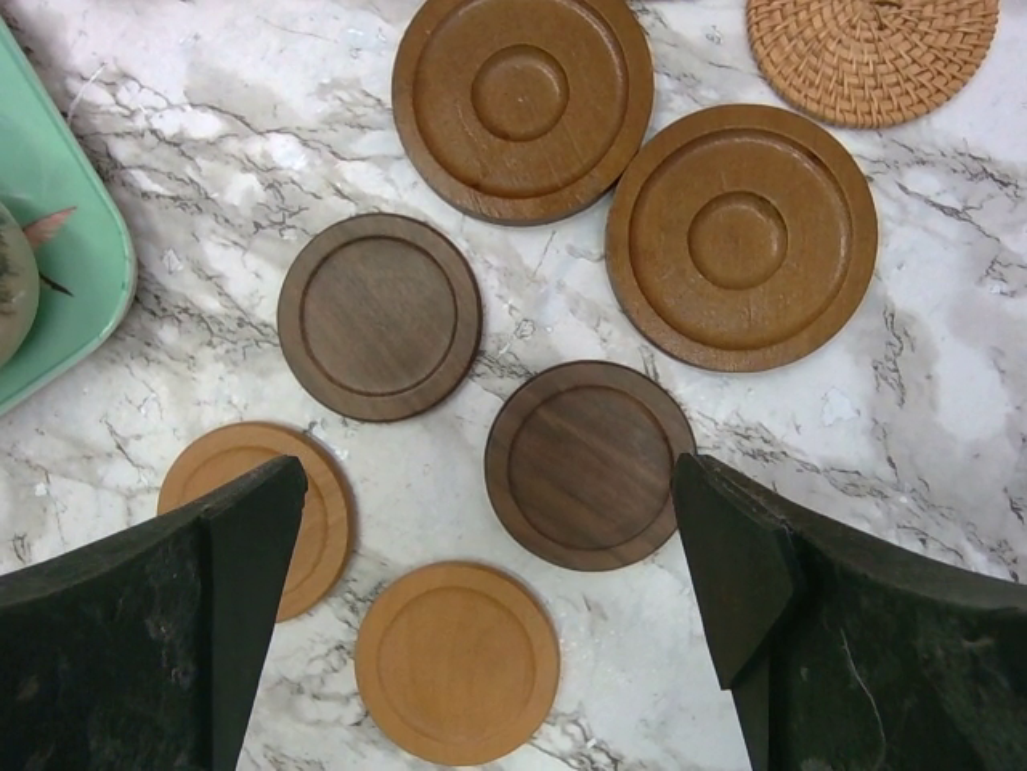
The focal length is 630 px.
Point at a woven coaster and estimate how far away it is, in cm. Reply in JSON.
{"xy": [857, 63], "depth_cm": 25.7}
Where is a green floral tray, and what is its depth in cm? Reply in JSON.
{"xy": [48, 177], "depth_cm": 28.1}
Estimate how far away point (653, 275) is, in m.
0.262
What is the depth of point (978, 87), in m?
0.259
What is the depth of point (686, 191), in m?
0.260
